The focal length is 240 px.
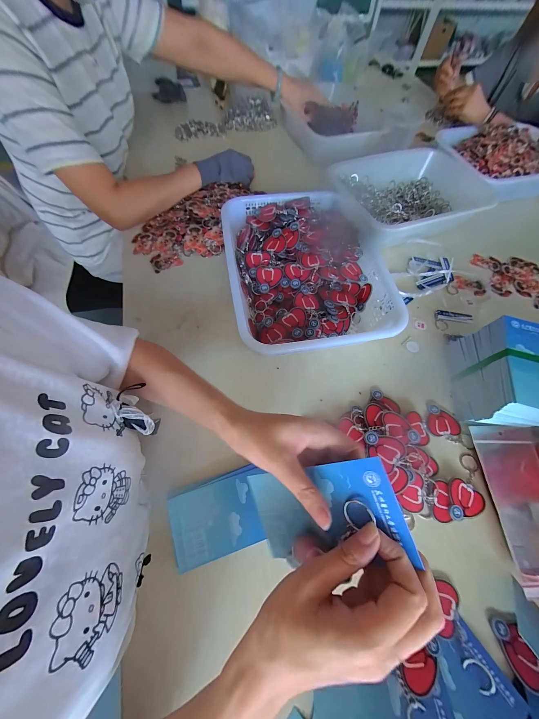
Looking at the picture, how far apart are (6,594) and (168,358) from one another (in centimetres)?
22.2

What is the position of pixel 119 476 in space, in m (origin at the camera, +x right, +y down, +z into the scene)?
(-0.144, 0.112, 0.231)

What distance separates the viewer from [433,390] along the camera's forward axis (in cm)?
40.8

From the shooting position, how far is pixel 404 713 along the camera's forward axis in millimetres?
234

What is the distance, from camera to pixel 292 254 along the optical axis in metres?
0.46

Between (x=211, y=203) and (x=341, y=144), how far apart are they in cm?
41.9

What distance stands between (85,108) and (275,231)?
45.9 cm

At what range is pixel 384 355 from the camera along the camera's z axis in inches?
16.97

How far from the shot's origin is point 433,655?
0.26 meters

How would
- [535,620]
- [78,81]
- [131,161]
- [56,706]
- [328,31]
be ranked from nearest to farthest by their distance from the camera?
[56,706] → [535,620] → [78,81] → [131,161] → [328,31]

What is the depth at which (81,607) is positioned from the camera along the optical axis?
177 mm

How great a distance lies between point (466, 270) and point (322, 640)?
26.46 inches

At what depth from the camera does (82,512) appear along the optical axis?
0.19m

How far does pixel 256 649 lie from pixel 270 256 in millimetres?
497

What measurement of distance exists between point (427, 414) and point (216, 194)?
632mm

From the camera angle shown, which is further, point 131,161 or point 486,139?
point 131,161

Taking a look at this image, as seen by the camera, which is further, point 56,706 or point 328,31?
point 328,31

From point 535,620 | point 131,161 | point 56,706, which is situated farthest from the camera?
point 131,161

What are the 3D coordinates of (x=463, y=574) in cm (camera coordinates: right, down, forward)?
(24.3, 26.8, 30.1)

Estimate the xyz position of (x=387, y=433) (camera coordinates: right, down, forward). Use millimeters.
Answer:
(171, 108, 349)

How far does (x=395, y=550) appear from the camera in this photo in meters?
0.17

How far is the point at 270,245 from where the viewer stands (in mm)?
466

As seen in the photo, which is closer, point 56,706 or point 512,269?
point 56,706
